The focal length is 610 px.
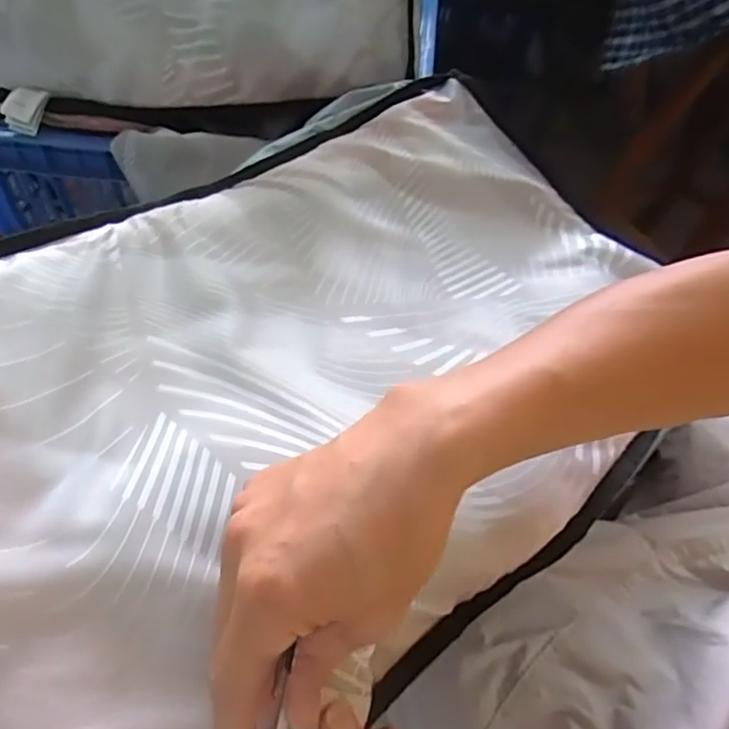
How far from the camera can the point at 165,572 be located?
28.3 cm

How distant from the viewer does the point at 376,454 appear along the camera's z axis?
0.251m

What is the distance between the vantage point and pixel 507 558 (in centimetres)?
35.5

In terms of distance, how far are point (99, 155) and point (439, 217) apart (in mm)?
454

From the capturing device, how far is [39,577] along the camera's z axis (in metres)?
0.265

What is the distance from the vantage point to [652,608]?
0.487m

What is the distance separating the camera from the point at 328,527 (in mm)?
235

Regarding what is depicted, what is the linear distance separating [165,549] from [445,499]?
136 millimetres

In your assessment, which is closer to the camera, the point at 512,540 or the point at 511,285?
the point at 512,540

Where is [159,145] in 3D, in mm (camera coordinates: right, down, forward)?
(-234, -250, 649)

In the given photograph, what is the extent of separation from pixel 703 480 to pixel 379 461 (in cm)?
43.6

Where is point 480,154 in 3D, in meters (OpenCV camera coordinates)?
(0.103, -0.197, 0.577)

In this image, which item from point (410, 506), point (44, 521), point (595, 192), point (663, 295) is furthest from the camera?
point (595, 192)

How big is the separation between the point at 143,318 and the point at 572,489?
277mm

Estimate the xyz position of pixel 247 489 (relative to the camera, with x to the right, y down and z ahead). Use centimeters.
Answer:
(-5.5, 5.7, 27.9)

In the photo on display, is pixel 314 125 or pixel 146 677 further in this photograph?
pixel 314 125

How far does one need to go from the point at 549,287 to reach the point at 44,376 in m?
0.397

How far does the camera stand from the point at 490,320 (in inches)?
19.18

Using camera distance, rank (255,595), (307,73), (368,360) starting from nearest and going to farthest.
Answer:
(255,595) < (368,360) < (307,73)

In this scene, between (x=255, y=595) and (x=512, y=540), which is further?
(x=512, y=540)

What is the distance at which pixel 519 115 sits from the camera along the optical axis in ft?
4.135

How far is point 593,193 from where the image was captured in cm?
129.3

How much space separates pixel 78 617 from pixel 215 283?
22.4 centimetres
